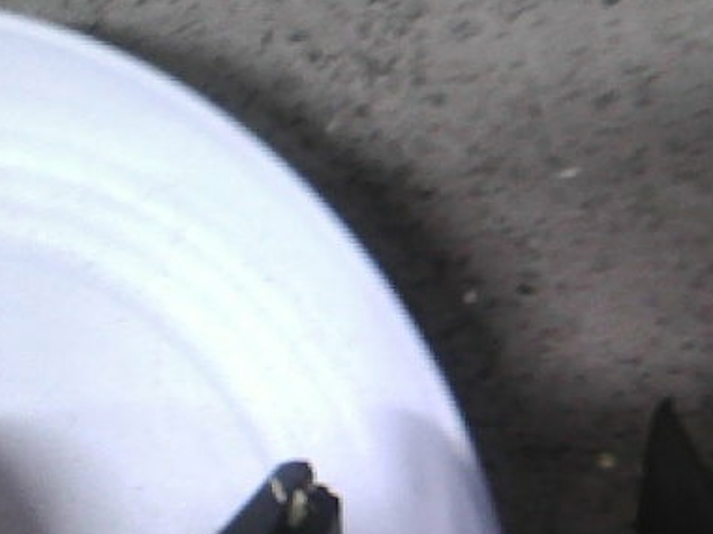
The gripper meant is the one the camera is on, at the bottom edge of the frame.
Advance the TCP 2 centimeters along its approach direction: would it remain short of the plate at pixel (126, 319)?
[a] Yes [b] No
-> [a] Yes
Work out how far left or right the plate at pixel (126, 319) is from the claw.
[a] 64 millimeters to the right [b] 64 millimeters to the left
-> [b] 64 millimeters to the left
